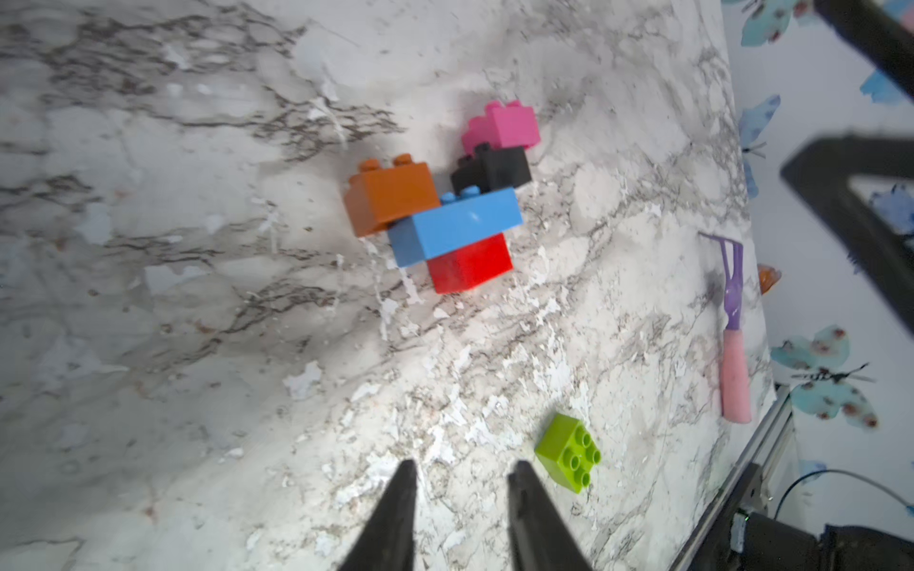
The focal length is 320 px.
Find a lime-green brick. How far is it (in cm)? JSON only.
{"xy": [569, 455], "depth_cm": 20.1}
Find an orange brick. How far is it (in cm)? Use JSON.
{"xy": [388, 195], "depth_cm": 13.2}
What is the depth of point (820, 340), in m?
0.509
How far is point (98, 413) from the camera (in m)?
0.106
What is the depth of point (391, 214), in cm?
13.3
